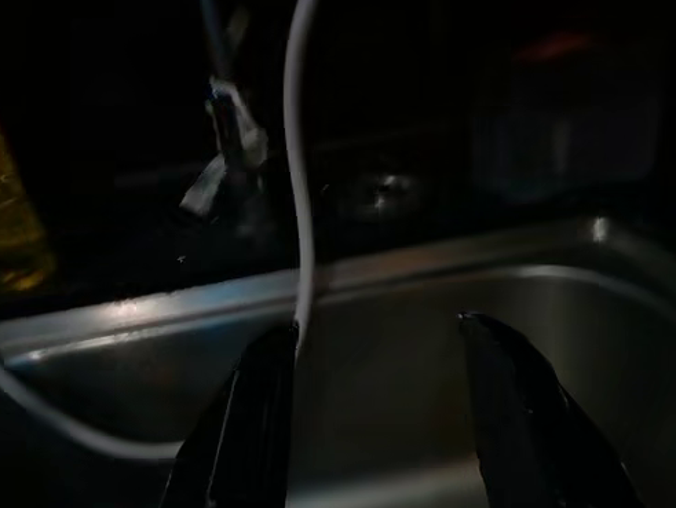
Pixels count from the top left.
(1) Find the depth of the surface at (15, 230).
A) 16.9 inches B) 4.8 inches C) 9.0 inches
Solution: A
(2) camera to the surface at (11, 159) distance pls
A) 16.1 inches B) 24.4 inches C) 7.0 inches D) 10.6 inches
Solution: A
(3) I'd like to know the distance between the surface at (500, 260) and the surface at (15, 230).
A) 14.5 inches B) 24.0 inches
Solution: A
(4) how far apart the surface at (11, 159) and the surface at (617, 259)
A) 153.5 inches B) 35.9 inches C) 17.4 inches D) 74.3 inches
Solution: C
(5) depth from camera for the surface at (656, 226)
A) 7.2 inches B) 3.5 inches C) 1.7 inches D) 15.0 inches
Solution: D
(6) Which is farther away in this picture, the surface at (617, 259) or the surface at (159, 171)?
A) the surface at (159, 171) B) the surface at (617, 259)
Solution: A
